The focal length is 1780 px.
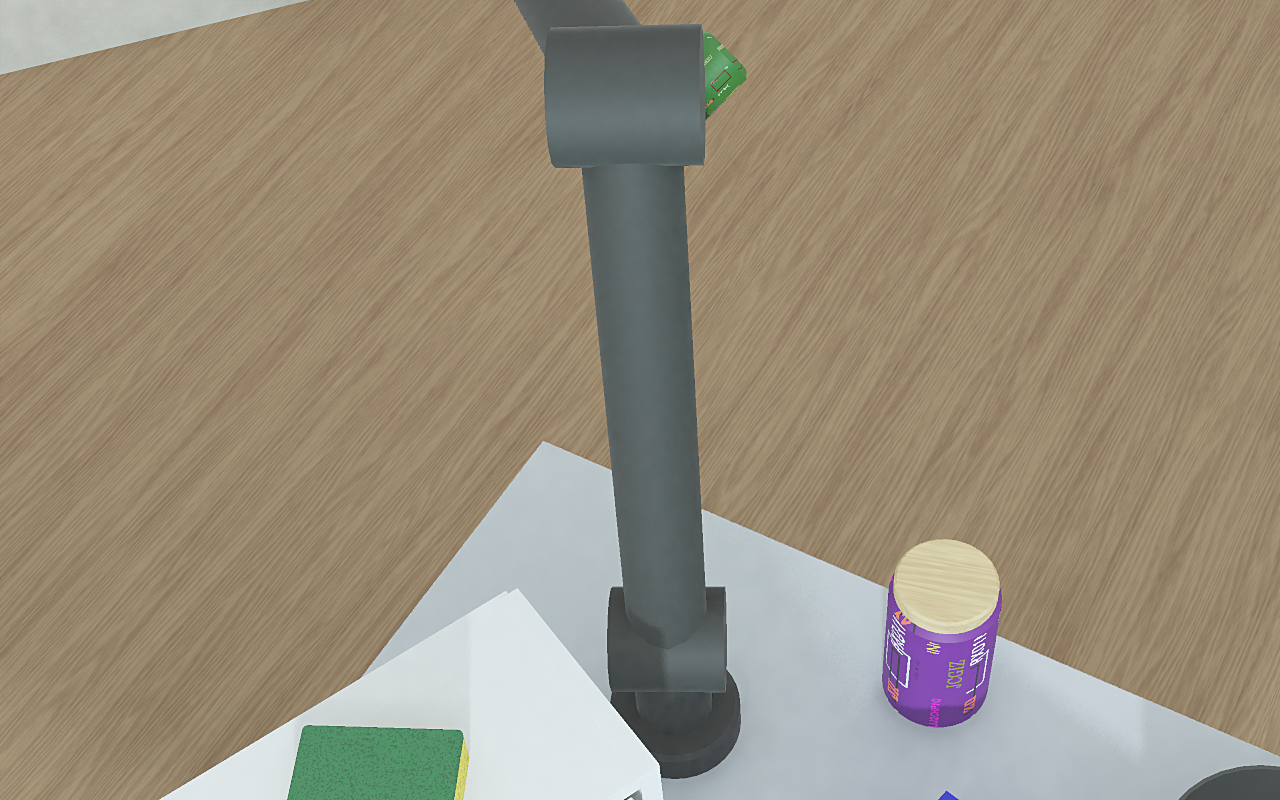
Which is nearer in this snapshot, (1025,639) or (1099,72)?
(1025,639)

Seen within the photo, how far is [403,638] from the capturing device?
1523 millimetres

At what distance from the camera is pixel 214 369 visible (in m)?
2.869

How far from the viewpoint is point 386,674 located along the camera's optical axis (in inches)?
48.99

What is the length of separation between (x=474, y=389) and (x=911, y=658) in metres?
1.529

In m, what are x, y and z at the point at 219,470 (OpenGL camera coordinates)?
(-0.645, -0.108, -2.734)

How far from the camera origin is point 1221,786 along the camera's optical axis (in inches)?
51.29

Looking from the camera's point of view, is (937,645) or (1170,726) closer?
(937,645)

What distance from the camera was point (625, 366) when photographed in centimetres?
112.8

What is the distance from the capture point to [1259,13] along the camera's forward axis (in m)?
3.267

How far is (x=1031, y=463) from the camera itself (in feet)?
8.667

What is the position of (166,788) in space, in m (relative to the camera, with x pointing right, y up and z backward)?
(-0.634, -0.520, -2.388)

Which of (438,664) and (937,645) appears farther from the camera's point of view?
(937,645)

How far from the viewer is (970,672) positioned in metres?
1.372

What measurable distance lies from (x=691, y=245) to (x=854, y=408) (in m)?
0.440

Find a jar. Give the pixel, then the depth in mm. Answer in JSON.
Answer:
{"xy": [940, 632], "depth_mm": 1329}

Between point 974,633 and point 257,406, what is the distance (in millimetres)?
1716

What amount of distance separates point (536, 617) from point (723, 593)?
0.154 m
